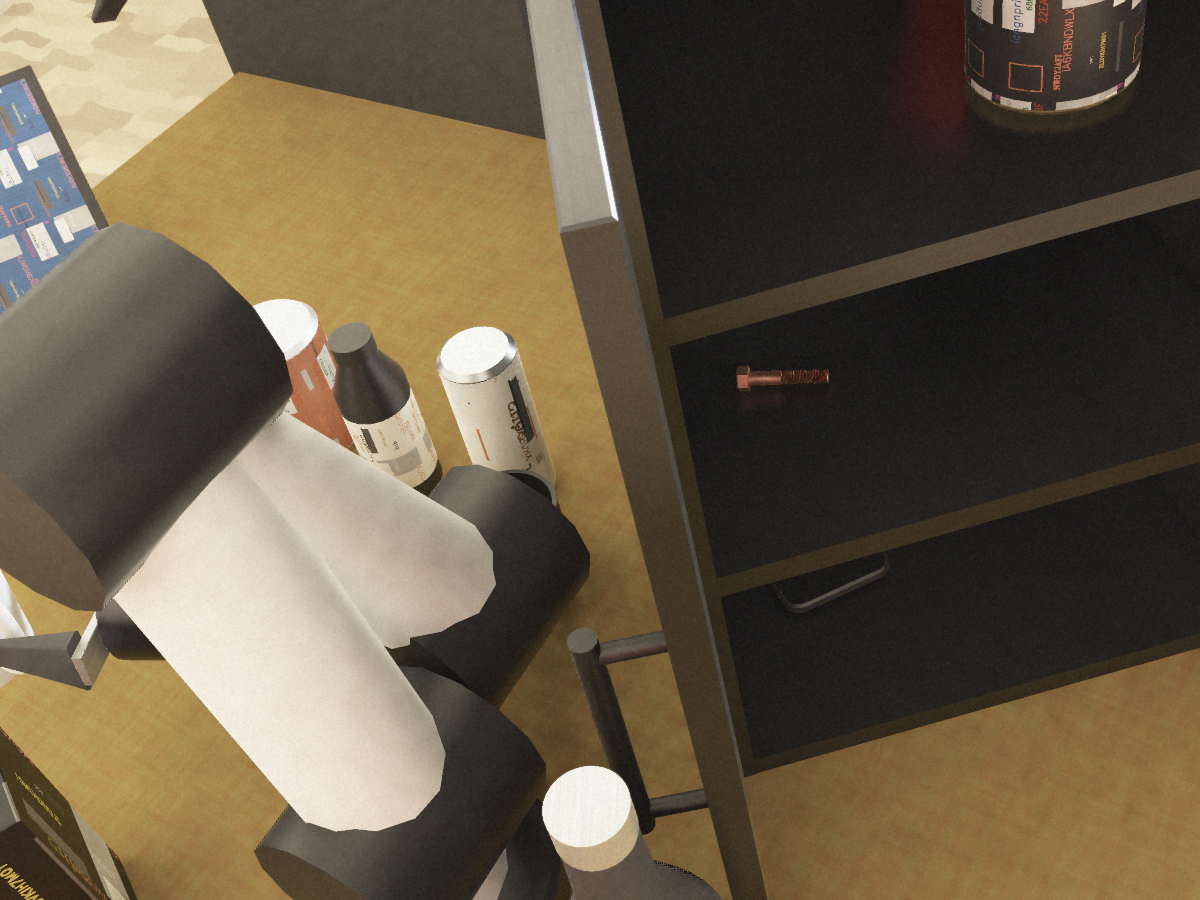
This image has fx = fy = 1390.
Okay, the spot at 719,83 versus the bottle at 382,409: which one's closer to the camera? the spot at 719,83
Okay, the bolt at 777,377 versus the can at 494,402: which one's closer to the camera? the bolt
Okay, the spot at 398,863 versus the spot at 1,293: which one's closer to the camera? the spot at 398,863
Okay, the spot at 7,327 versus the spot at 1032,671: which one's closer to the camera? the spot at 7,327
